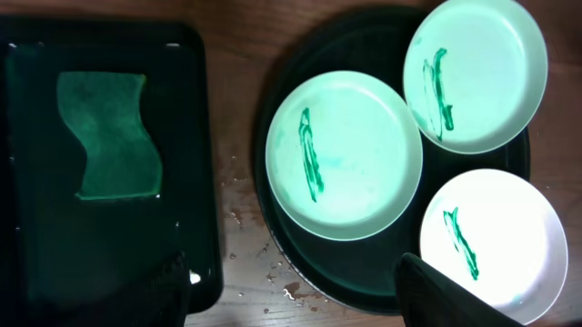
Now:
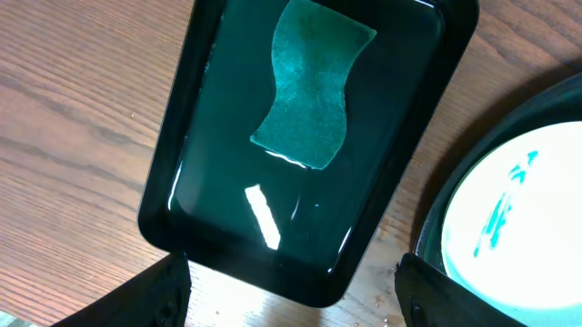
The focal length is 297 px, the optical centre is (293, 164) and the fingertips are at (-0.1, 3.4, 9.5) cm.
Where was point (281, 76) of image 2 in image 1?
[83, 137]
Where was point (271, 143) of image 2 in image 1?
[98, 191]
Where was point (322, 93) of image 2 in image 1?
[122, 135]
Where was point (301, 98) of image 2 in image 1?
[106, 145]
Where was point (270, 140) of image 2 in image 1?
[96, 190]
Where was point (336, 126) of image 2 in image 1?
[149, 155]
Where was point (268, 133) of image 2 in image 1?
[91, 185]
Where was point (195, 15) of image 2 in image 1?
out of view
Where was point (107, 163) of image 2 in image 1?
out of view
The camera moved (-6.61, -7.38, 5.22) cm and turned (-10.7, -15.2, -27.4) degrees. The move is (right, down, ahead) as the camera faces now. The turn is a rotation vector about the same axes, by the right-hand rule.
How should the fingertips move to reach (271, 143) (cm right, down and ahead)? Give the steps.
Same point in image 1: (98, 191)
Lens distortion: small
Without the rotation = (98, 191) rotated by (10.7, 15.2, 27.4) degrees = (211, 71)
Disparity in y = 71 - 143 = -72 px
Pixels from centre = 71 - 164 = -93 px
Depth = (focal length × move down - pixels from centre × move ahead) / disparity = (297 × (-7.38) - (-93) × 5.22) / (-72) = (-2191.86 - (-485.46)) / (-72) = -1706.4 / (-72) = 23.7 cm
Right of the camera = (x - centre x) × depth / focal length = (271 - 293) × 23.7 / 297 = -1.8 cm
Down from the camera = (y - centre y) × depth / focal length = (143 - 164) × 23.7 / 297 = -1.7 cm
From the fingertips = (right, down, depth) - fingertips = (-1.8, -1.7, 23.7) - (-0.1, 3.4, 9.5) = (-1.7, -5.1, 14.2) cm
Would closing now pinch that exact spot? no
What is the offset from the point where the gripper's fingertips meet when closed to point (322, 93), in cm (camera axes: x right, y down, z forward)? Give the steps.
Same point in image 1: (122, 135)
Lens distortion: small
Without the rotation = (122, 135) rotated by (10.7, 15.2, 27.4) degrees = (249, 29)
Disparity in x = 249 - 322 = -73 px
Pixels from centre = 249 - 293 = -44 px
Depth = (focal length × move right - pixels from centre × move ahead) / disparity = (297 × (-6.61) - (-44) × 5.22) / (-73) = (-1963.17 - (-229.68)) / (-73) = -1733.49 / (-73) = 23.7 cm
Right of the camera = (x - centre x) × depth / focal length = (322 - 293) × 23.7 / 297 = 2.3 cm
Down from the camera = (y - centre y) × depth / focal length = (93 - 164) × 23.7 / 297 = -5.7 cm
From the fingertips = (right, down, depth) - fingertips = (2.3, -5.7, 23.7) - (-0.1, 3.4, 9.5) = (2.4, -9.1, 14.2) cm
Would closing now pinch that exact spot? no
